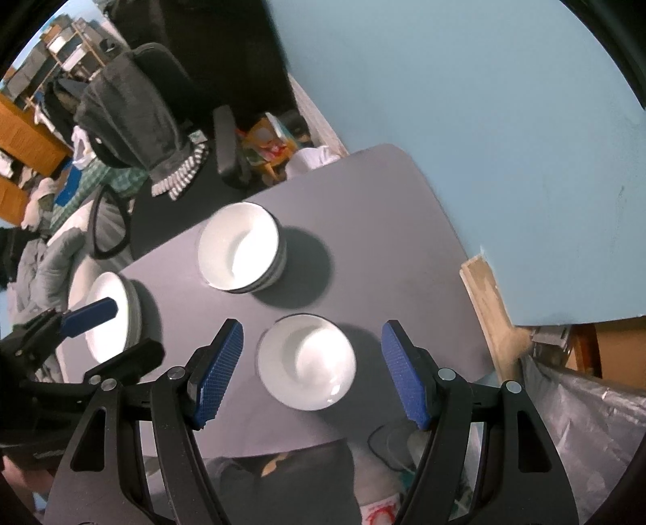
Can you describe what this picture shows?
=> A wide-angle view shows black gripper jaws with blue pads over a grey table holding white dishes, with a light blue wall on one side and a cluttered room with clothes on the other.
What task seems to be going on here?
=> The gripper seems to be about to pick up or stack the white bowls.
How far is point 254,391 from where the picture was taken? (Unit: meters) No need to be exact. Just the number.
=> 0.31
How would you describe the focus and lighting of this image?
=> Fairly sharp and well lit
